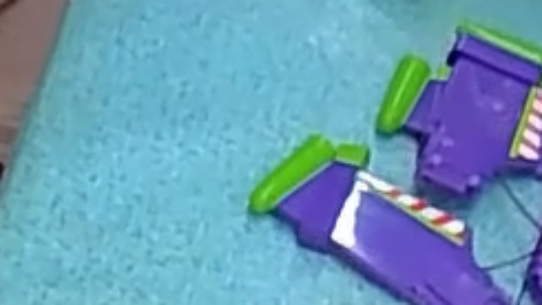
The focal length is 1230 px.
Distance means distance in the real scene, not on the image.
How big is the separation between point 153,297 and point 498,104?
0.480 ft

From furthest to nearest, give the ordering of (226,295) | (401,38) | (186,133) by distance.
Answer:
(401,38) > (186,133) > (226,295)

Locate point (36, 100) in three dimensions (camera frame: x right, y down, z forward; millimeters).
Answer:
(-84, -19, 438)

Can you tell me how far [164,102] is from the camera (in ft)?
1.464

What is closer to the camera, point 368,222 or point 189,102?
point 368,222

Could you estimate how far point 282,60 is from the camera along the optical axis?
47.0cm

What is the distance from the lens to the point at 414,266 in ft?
1.281

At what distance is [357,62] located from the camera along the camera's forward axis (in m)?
0.471

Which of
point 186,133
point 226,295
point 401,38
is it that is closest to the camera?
point 226,295

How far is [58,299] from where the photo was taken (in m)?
0.373

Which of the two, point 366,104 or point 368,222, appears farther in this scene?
point 366,104

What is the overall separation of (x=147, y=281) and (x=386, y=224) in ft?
0.265

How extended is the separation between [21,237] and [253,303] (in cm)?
7.8

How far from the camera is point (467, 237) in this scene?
15.82 inches

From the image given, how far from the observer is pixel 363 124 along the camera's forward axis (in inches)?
17.38

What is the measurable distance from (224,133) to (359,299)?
0.278ft

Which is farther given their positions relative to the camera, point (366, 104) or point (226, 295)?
point (366, 104)

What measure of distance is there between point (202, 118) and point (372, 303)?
3.90 inches

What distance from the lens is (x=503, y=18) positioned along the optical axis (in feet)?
1.613

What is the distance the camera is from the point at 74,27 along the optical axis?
1.560ft

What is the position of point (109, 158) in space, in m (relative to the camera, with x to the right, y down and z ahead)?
(-0.056, 0.002, 0.422)

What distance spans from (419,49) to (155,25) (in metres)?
0.102

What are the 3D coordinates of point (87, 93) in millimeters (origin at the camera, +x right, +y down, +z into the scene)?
(-67, -22, 448)
